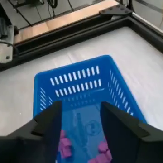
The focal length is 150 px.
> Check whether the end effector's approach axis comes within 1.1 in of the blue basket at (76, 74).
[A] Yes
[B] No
A
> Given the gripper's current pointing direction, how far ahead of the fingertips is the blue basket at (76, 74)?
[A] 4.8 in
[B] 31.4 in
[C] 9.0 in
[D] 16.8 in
A
